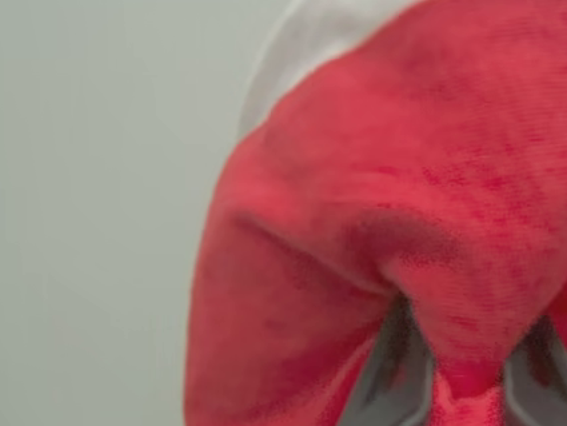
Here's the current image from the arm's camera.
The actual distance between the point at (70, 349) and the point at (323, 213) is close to 0.58 m.
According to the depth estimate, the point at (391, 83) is 0.09 m from the camera.
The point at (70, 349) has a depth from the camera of 0.63 m.
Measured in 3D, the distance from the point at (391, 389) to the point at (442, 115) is 0.04 m.
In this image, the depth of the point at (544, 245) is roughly 0.07 m.
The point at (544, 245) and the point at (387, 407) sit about 0.03 m from each other.
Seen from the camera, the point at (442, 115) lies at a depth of 0.08 m.
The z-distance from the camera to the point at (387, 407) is 0.08 m.
